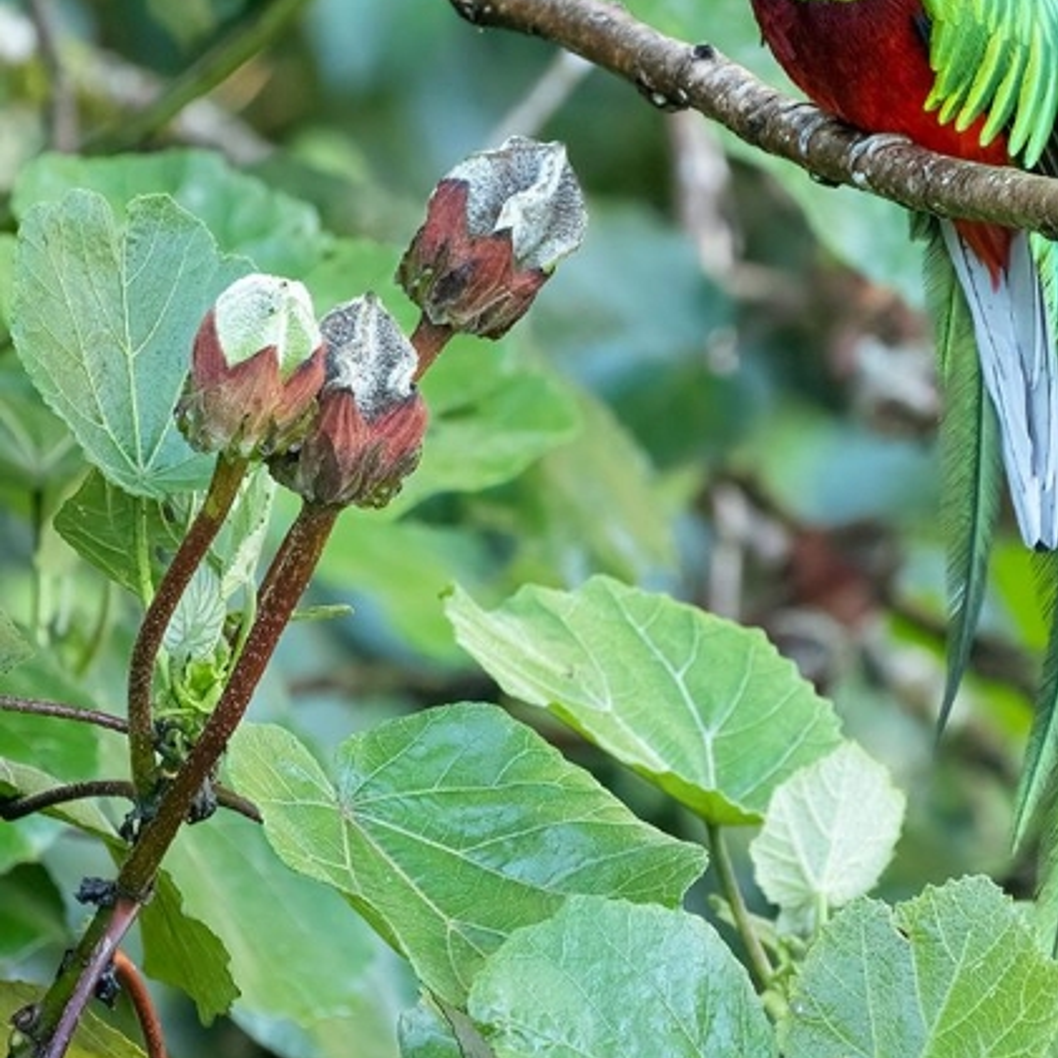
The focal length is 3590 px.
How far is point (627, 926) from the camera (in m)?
1.253
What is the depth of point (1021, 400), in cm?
170.5
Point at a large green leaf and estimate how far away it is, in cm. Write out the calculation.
Pixel: (456, 835)
Opposite edges: (239, 785), (697, 875)
Apparent size = sqrt((697 - 239)**2 + (875 - 785)**2) = 467 px
Real size ~ 17.0 cm
Distance = focal length * real size / apparent size = 3590 * 17.0 / 467 = 130.7 cm
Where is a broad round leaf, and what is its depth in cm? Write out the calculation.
Pixel: (659, 689)
Opposite edges: (453, 599), (820, 755)
Apparent size = sqrt((820 - 453)**2 + (755 - 599)**2) = 399 px
Real size ~ 16.5 cm
Distance = focal length * real size / apparent size = 3590 * 16.5 / 399 = 148.5 cm
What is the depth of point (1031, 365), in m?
1.729
